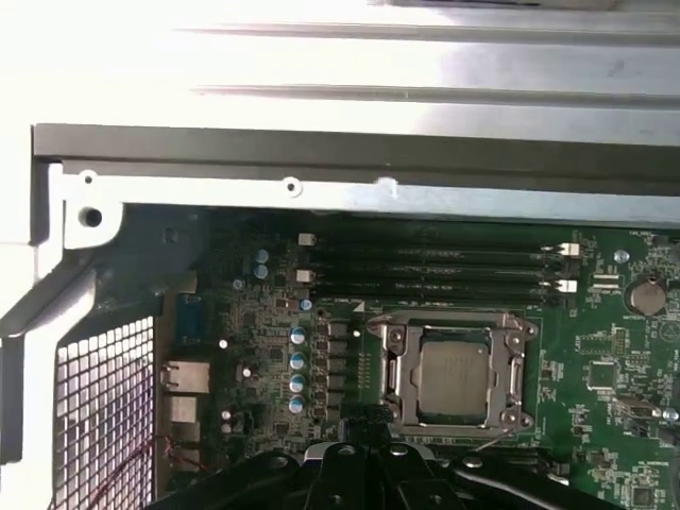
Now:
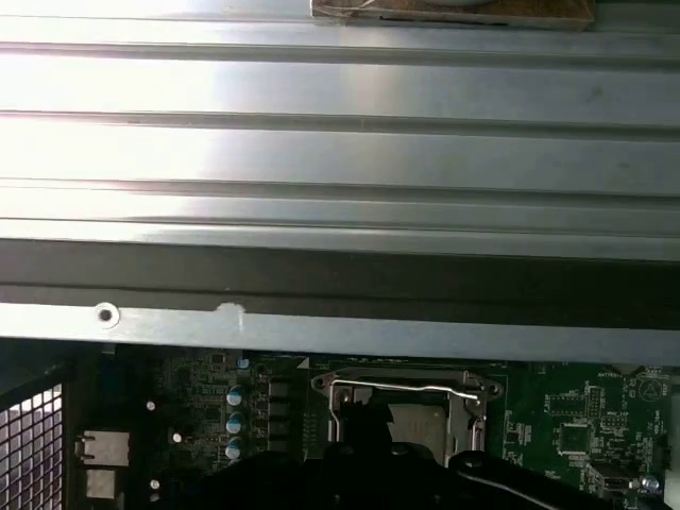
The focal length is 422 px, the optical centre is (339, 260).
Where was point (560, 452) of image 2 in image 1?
[589, 387]
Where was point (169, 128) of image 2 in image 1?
[232, 97]
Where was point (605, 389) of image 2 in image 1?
[629, 330]
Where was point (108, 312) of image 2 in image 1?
[293, 185]
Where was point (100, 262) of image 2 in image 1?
[289, 146]
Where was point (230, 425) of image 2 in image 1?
[293, 362]
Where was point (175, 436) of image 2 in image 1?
[245, 371]
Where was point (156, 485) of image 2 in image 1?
[227, 415]
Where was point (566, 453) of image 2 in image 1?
[595, 388]
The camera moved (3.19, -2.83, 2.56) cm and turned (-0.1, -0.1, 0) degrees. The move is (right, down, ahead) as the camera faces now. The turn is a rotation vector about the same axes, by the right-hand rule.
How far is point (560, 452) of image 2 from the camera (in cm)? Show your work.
Match in image 1: (589, 387)
Lens distortion: small
Corrected for the turn = (589, 387) rotated by (0.1, 0.1, 0) degrees = (590, 386)
Disparity in y = 386 - 452 = -66 px
Pixels from centre = 386 - 260 = 126 px
Depth = (focal length · move down - pixels from centre · move ahead) / disparity = (422 · (-2.83) - 126 · 2.56) / (-66) = (-1194.26 - 322.56) / (-66) = -1516.82 / (-66) = 23.0 cm
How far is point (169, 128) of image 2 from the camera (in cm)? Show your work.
Match in image 1: (232, 97)
Lens distortion: small
Corrected for the turn = (232, 97) rotated by (0.1, 0.1, 0) degrees = (233, 96)
Disparity in x = 233 - 169 = 64 px
Pixels from centre = 233 - 339 = -106 px
Depth = (focal length · move right - pixels from centre · move ahead) / disparity = (422 · 3.19 - (-106) · 2.56) / 64 = (1346.18 - (-271.36)) / 64 = 1617.54 / 64 = 25.3 cm
